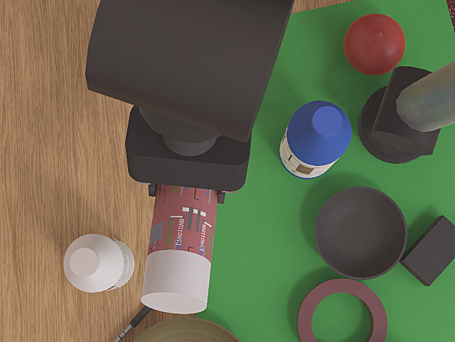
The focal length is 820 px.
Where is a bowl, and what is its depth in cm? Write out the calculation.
Position in the image: (360, 233)
Edge pixels: (314, 233), (407, 233)
Size in the image = 407 - 314 = 93 px
Actual size ~ 11.4 cm
Distance from the camera = focal length * actual size / size in the image = 820 * 11.4 / 93 = 100.5 cm
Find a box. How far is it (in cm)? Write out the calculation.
Position in the image: (431, 251)
Edge pixels: (419, 237), (448, 264)
Size in the image = sqrt((448 - 419)**2 + (264 - 237)**2) = 40 px
Actual size ~ 4.8 cm
Distance from the camera = focal length * actual size / size in the image = 820 * 4.8 / 40 = 98.4 cm
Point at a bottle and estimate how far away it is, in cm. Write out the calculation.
Position in the image: (98, 263)
Edge pixels: (98, 234), (98, 291)
Size in the image = 291 - 234 = 57 px
Actual size ~ 6.2 cm
Distance from the camera = focal length * actual size / size in the image = 820 * 6.2 / 57 = 89.2 cm
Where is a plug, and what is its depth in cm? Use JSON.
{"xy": [134, 322], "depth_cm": 102.1}
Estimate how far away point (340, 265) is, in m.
1.02
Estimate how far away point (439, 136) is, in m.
1.06
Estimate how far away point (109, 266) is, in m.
0.89
